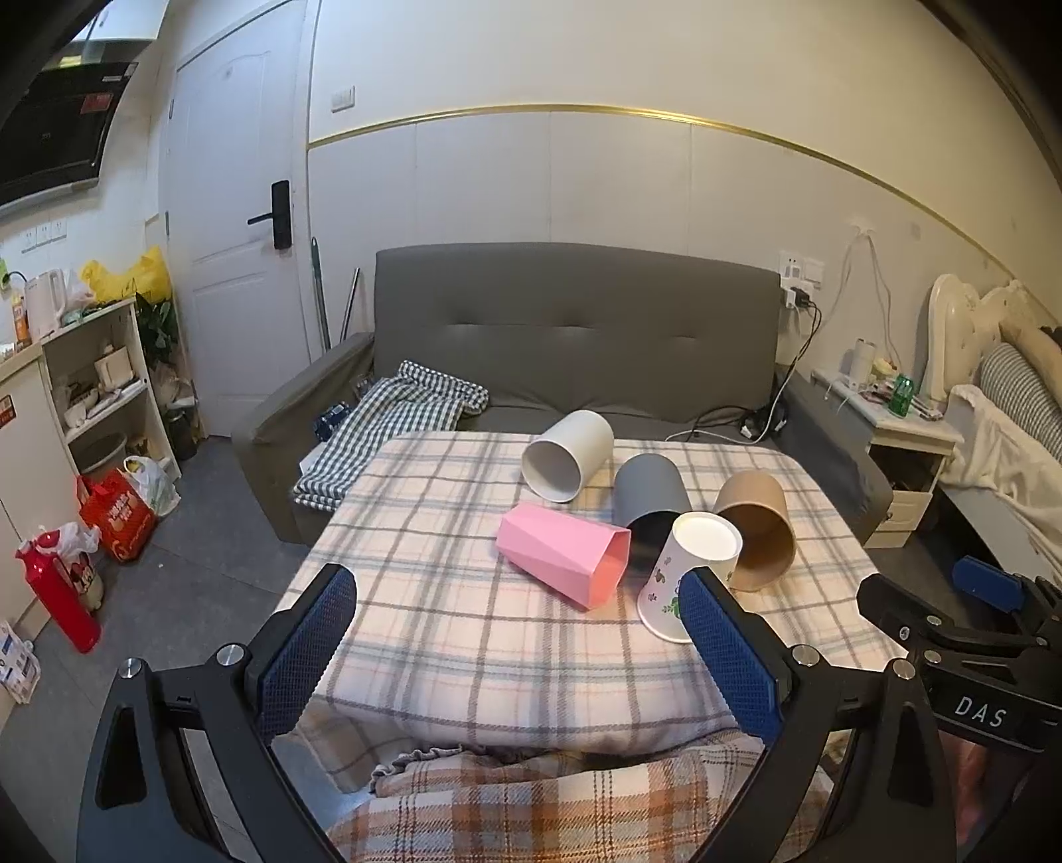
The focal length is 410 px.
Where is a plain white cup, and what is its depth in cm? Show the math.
Pixel: (543, 463)
Opposite edges: (534, 491), (599, 415)
Size in the image = sqrt((599 - 534)^2 + (491 - 415)^2) = 100 px
Real size: about 11.2 cm
Depth = focal length * real size / size in the image = 410 * 11.2 / 100 = 45.9 cm
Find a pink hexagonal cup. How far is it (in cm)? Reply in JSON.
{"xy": [577, 555], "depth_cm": 28.2}
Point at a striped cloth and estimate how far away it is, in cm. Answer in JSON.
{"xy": [418, 399], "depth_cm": 99.6}
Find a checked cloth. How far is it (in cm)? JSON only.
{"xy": [458, 648], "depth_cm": 27.0}
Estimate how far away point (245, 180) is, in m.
0.99
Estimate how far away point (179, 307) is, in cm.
129.1
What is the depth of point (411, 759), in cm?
21.5
